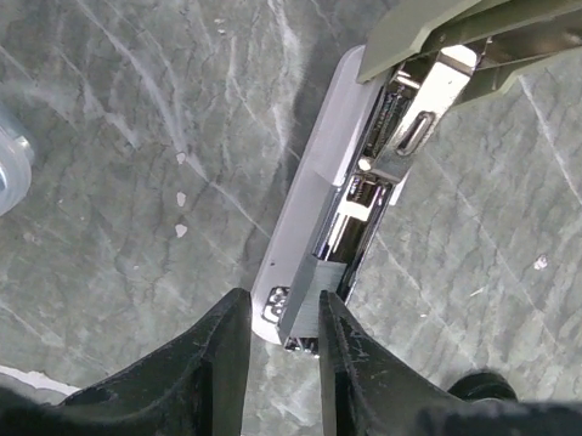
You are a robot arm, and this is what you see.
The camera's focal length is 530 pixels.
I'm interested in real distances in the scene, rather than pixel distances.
| Euclidean distance the spot at pixel x=508, y=313 to the spot at pixel x=199, y=290 | 12.9 centimeters |
| the spot at pixel x=116, y=107 compared to the spot at pixel x=436, y=216, nearer | the spot at pixel x=116, y=107 |
| front-most of the spot at pixel x=331, y=200, the spot at pixel x=266, y=361 | the spot at pixel x=331, y=200 |
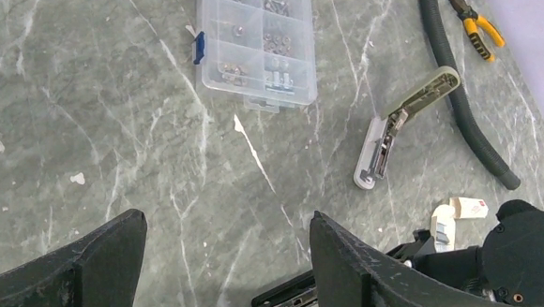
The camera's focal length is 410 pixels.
| Euclidean distance the spot at pixel x=541, y=65 to the spot at pixel x=62, y=149 | 86.1 centimeters |
| the spot at pixel x=89, y=192 compared to the spot at pixel x=332, y=95, nearer | the spot at pixel x=89, y=192 |
| front-most of the spot at pixel x=62, y=149, the spot at pixel x=541, y=65 | the spot at pixel x=62, y=149 |
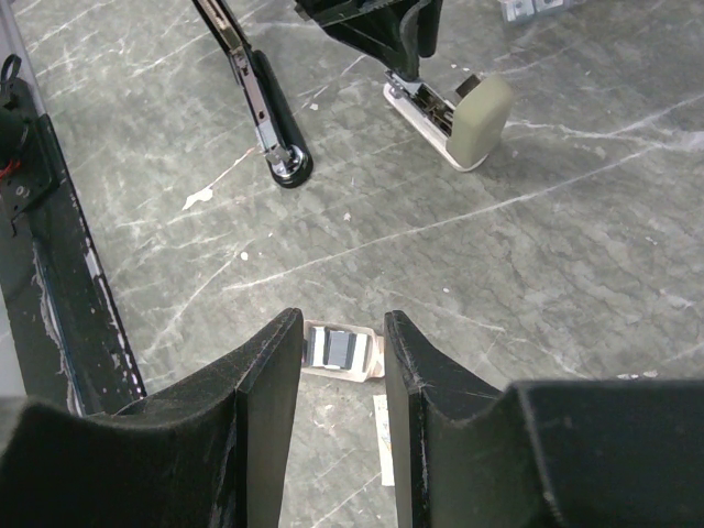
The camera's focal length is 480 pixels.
| Euclidean distance the spot at pixel x=81, y=219 to the spot at pixel x=695, y=146 | 53.2 centimeters |
| the spot at pixel x=695, y=146 compared to the spot at pixel x=81, y=219, nearer | the spot at pixel x=695, y=146 |
| front-most of the spot at pixel x=686, y=129, the spot at pixel x=45, y=360 | the spot at pixel x=686, y=129 |
